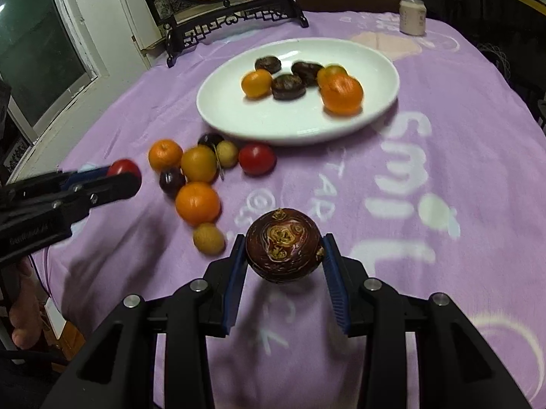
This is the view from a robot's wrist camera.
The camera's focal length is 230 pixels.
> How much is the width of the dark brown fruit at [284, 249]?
The dark brown fruit at [284, 249]: about 37 mm.
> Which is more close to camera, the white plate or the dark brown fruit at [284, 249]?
The dark brown fruit is closer to the camera.
